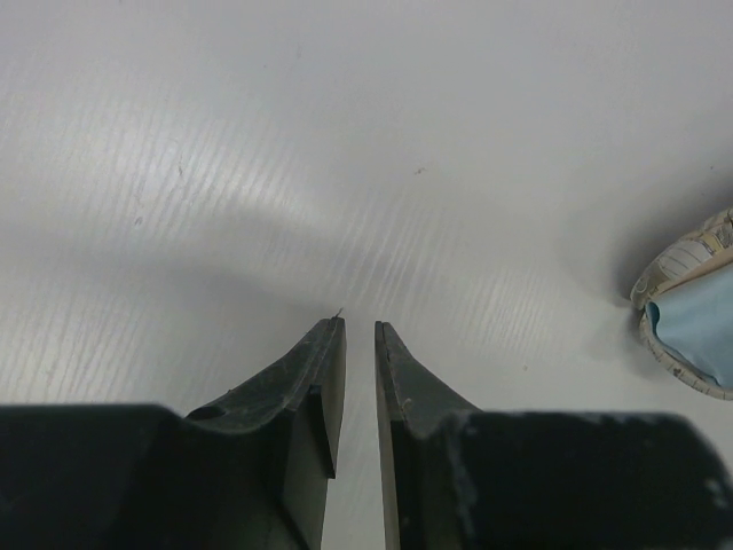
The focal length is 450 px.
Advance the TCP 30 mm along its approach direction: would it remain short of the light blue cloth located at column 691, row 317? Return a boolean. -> True
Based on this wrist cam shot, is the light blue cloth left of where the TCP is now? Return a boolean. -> False
